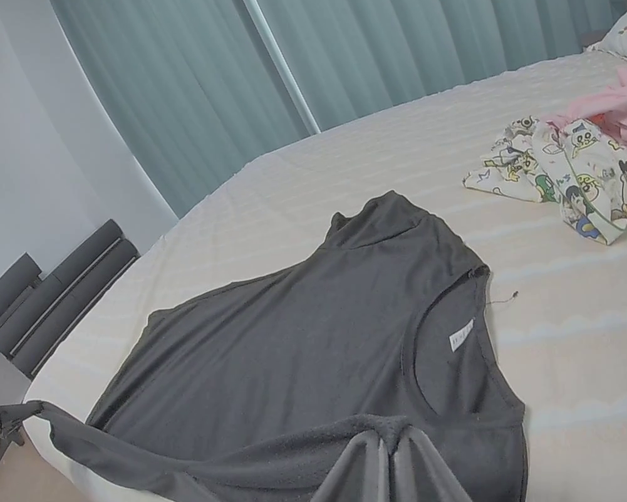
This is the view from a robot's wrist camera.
**What's the 3D distance point (417, 135) to point (419, 19), in centimeters? No need to be exact.**
roughly 92 centimeters

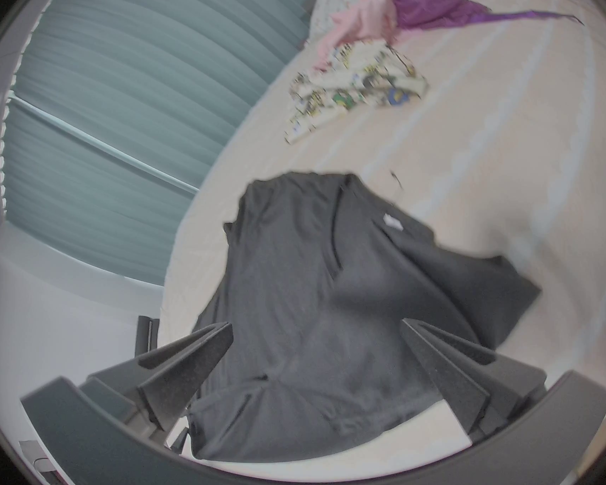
**What's the 3D distance point (168, 132) to point (184, 189), in centimeters? No need to be exact.**
roughly 51 centimeters

